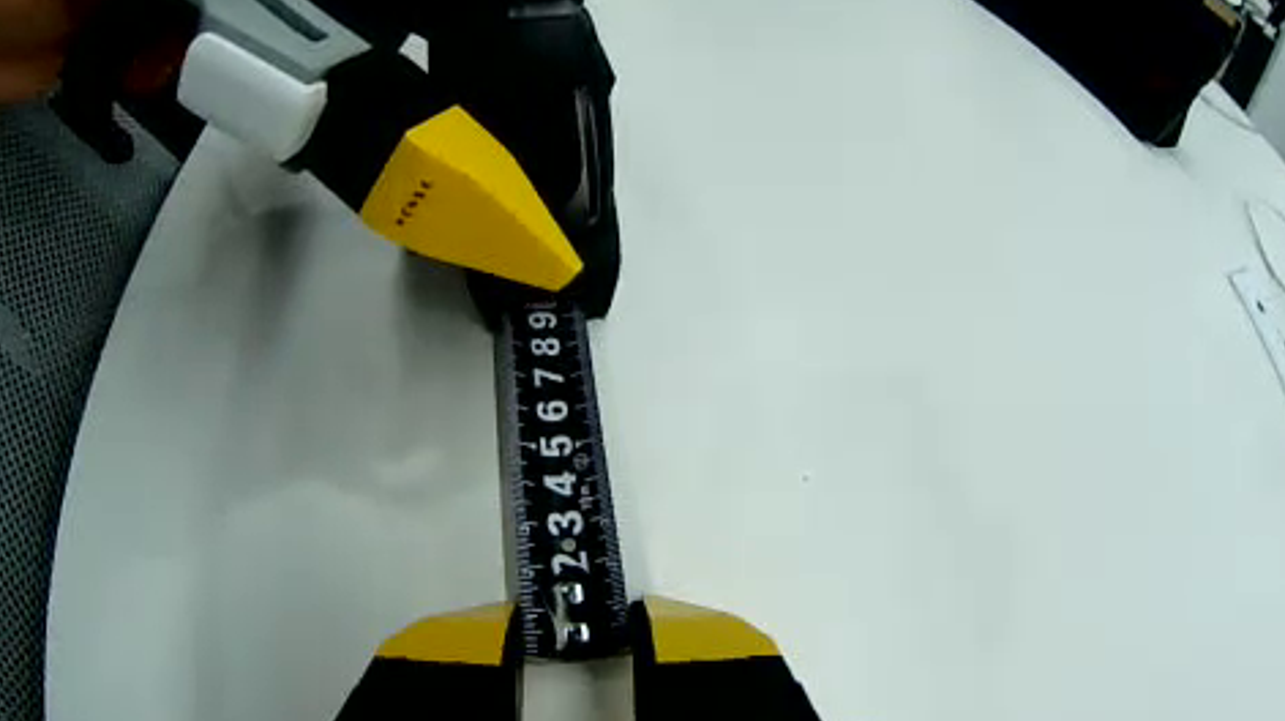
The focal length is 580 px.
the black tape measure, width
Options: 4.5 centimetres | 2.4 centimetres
2.4 centimetres
